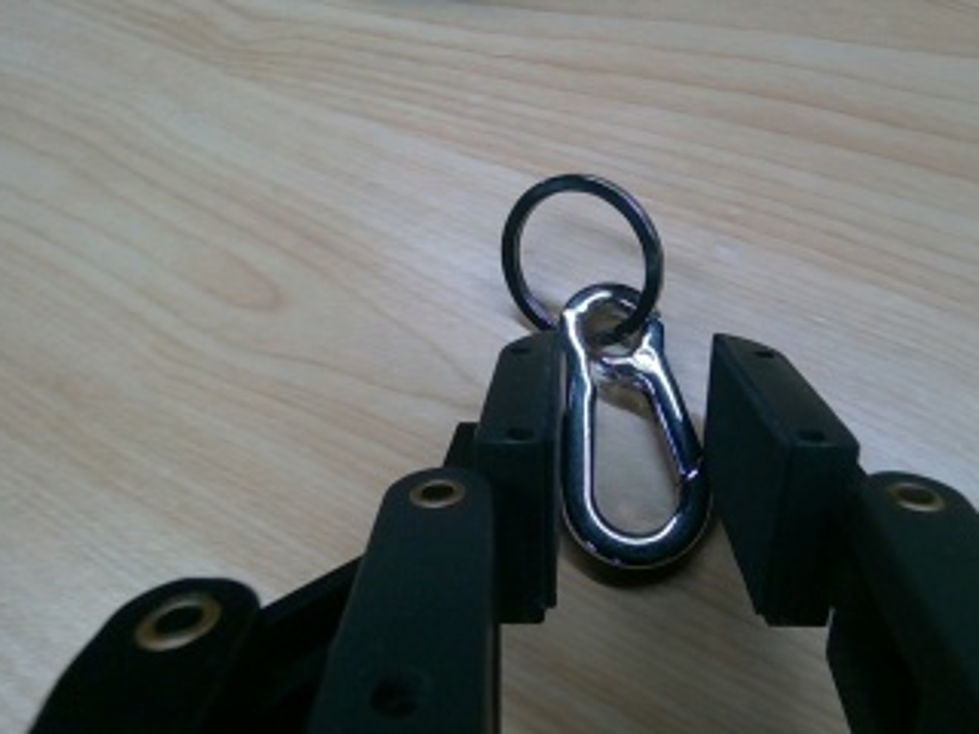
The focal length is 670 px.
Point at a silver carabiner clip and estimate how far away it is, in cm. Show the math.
Position in the image: (637, 368)
Endpoints: (632, 288), (637, 566)
Span in the image = √((637 − 632)² + (566 − 288)²) = 278 px
Actual span ≈ 4.3 cm
Distance from the camera = focal length × actual span / span in the image = 670 × 4.3 / 278 = 10.4 cm
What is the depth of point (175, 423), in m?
0.12
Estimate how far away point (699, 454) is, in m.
0.10
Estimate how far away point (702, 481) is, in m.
0.10
